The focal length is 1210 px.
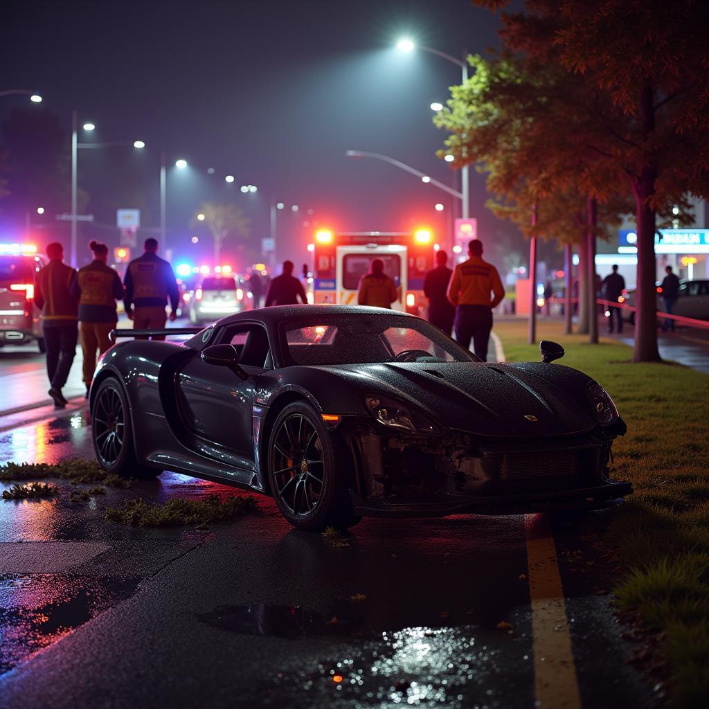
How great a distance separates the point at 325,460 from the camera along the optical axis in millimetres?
6422

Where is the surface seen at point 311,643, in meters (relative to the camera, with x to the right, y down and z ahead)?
(-0.16, 1.10, 4.64)

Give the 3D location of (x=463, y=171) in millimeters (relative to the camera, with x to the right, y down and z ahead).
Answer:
(3452, -5797, 38438)

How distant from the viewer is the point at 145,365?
858cm

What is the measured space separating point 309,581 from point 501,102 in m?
20.8

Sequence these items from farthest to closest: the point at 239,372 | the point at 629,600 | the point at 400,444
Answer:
the point at 239,372 → the point at 400,444 → the point at 629,600

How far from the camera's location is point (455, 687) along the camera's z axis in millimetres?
4078

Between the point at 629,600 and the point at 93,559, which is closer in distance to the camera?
the point at 629,600

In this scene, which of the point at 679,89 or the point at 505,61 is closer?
the point at 679,89

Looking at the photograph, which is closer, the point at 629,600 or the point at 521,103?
the point at 629,600

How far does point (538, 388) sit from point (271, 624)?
2537mm

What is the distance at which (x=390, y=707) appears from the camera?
3873 mm

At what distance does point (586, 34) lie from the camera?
13.0 metres

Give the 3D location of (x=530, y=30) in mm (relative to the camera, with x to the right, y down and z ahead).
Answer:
(3301, -6065, 22750)

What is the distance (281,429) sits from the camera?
271 inches

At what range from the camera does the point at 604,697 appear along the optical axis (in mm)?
3963

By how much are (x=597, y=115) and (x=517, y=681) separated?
60.7 ft

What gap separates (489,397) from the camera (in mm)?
6570

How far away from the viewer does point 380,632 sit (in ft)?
15.7

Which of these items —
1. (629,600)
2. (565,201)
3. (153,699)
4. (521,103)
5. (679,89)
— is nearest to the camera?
(153,699)

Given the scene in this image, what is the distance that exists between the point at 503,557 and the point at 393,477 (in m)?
0.69

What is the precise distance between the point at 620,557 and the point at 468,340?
989cm

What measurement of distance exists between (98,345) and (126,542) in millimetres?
8593
